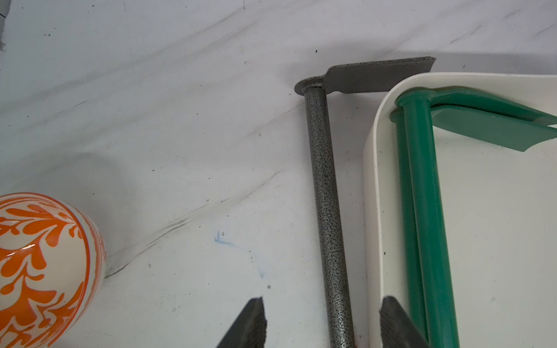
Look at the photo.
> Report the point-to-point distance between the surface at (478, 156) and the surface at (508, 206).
Roughly 5.4 centimeters in a straight line.
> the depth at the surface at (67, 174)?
Its depth is about 28.9 centimeters.
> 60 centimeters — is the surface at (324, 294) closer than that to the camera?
yes
